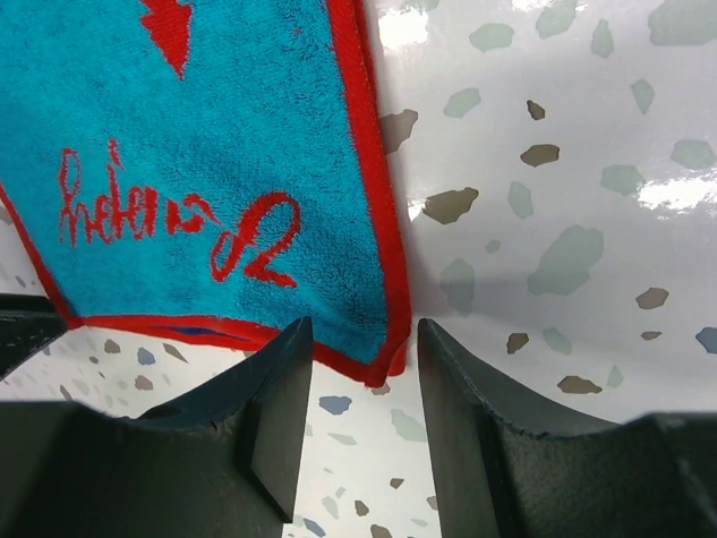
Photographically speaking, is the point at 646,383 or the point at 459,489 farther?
the point at 646,383

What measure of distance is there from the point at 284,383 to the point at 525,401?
50 mm

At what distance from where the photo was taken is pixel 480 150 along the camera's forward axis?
0.442ft

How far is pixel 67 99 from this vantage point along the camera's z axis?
0.199 meters

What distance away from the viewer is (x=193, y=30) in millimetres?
159

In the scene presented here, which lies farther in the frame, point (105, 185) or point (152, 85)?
point (105, 185)

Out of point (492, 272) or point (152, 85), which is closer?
point (492, 272)

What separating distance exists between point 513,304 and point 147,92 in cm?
16.3

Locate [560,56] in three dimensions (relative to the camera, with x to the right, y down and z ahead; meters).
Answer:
(0.053, -0.056, 0.116)

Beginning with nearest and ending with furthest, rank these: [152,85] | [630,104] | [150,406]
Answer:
[630,104] < [152,85] < [150,406]

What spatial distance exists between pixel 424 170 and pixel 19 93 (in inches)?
7.75

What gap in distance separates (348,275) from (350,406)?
0.237ft

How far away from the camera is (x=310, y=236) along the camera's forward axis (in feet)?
0.560

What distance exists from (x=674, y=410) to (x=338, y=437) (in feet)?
0.472

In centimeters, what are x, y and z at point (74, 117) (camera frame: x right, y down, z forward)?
(-12.9, -6.9, 20.3)

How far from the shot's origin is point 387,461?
0.211 m

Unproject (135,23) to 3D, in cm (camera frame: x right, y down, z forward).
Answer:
(-8.4, -9.3, 17.0)

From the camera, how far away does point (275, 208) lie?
174 millimetres

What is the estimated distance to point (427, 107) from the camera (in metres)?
0.137

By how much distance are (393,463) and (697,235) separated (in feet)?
0.513

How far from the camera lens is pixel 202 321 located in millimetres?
223

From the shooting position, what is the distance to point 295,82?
14.8 centimetres

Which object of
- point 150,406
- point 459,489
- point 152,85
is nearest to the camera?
point 459,489
